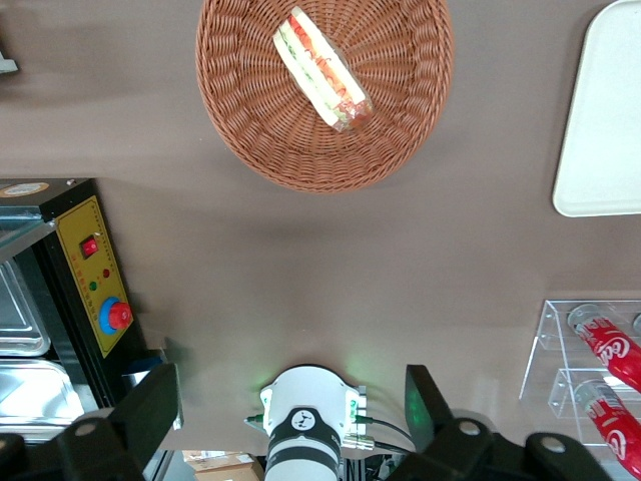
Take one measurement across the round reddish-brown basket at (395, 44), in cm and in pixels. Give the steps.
True size ≈ 28.7 cm
Edges: (202, 96), (446, 96)
Size in pixels = 446 - 202 = 244 px
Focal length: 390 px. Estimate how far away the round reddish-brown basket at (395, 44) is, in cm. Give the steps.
Distance from the camera = focal length * true size / size in pixels = 390 * 28.7 / 244 = 45.9 cm
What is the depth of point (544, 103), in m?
0.498
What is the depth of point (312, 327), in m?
0.684
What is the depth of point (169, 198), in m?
0.585
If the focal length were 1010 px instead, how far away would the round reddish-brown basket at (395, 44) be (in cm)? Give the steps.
Distance from the camera = focal length * true size / size in pixels = 1010 * 28.7 / 244 = 118.8 cm
